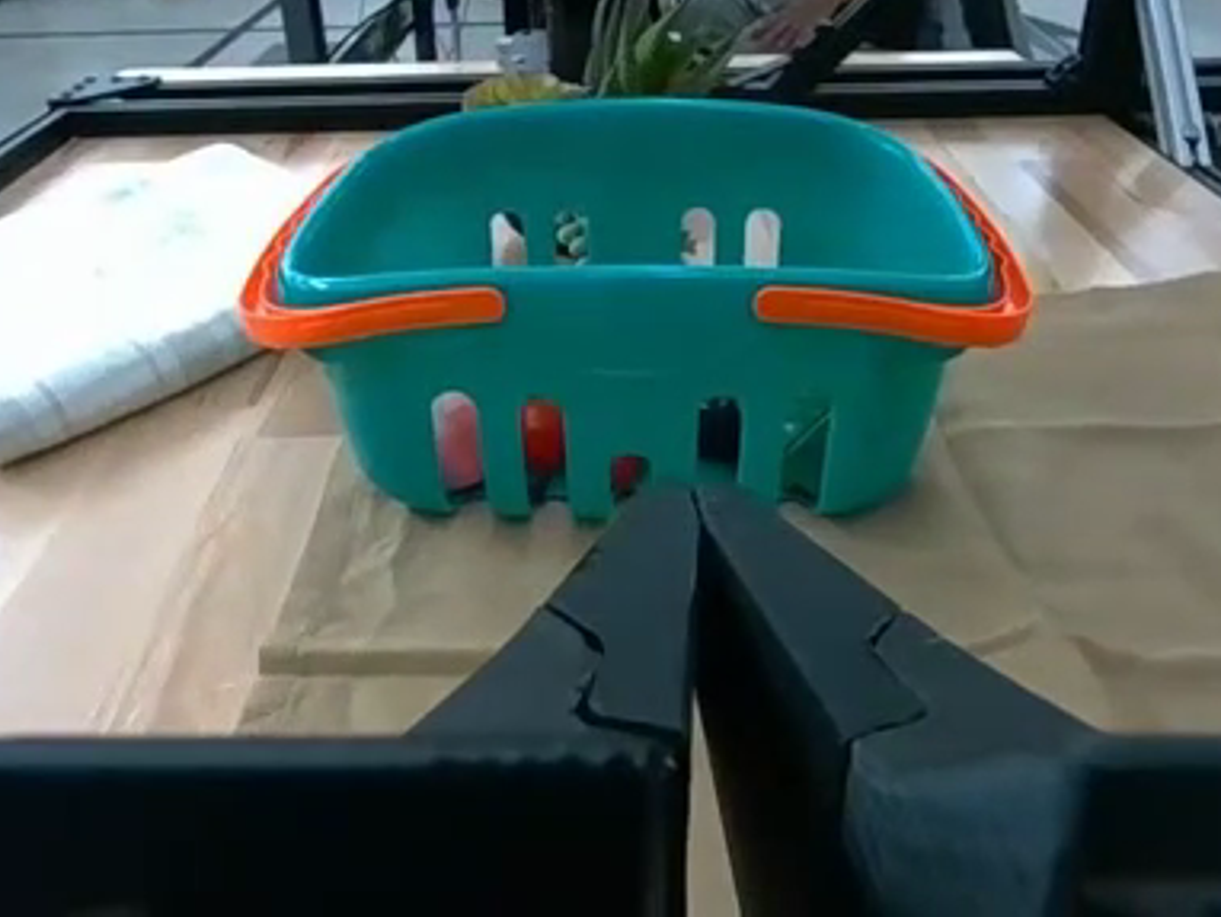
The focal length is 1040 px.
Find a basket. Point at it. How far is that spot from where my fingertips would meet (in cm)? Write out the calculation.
Where the fingertips would meet: pixel (706, 532), depth ≈ 11.0 cm
Basket: pixel (807, 343), depth ≈ 28.3 cm
Ahead = object depth - fingertip depth = 28.3 - 11.0 = 17.3 cm
Right of the fingertips ≈ 4.3 cm
Down from the fingertips ≈ -2.1 cm
Straight-line distance = √(ahead² + right² + down²) = √(17.3² + 4.3² + (-2.1)²) = 17.9 cm
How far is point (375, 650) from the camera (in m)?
0.292
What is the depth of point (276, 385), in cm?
42.0
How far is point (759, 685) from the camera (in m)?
0.077
